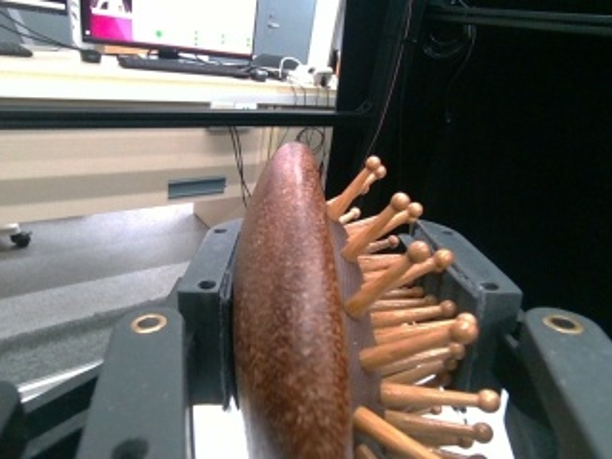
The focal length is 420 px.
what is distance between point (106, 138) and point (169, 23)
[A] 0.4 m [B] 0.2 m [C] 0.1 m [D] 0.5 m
[D]
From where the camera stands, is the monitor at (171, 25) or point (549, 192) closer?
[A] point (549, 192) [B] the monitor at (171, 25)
[A]
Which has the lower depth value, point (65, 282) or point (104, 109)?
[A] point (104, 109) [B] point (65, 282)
[A]
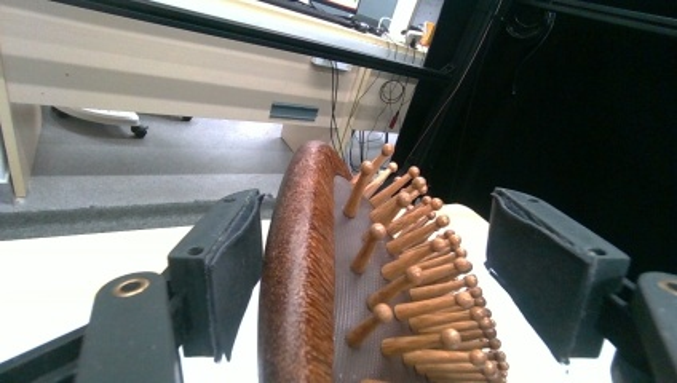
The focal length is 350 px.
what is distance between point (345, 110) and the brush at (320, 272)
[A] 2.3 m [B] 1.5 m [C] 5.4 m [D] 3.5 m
[B]
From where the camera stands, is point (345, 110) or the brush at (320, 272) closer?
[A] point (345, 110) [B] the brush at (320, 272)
[B]
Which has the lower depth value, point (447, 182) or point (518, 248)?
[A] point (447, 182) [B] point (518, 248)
[B]
